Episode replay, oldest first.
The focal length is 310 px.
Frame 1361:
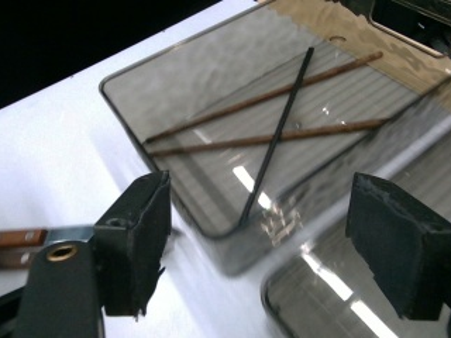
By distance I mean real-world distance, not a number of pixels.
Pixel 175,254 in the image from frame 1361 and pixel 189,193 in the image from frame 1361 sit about 50mm from each other.
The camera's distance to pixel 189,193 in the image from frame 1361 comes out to 250mm.
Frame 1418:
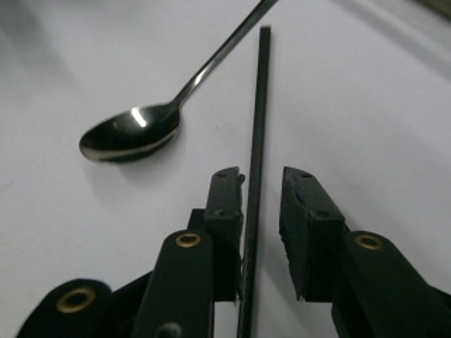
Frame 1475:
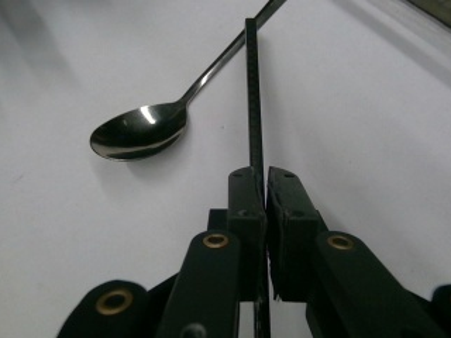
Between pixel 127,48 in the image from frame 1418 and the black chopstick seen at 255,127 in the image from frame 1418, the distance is 98mm.
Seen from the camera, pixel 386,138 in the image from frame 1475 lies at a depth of 143mm.
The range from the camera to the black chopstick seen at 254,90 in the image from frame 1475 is 142mm.
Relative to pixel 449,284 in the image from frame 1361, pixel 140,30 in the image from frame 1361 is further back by 377mm.
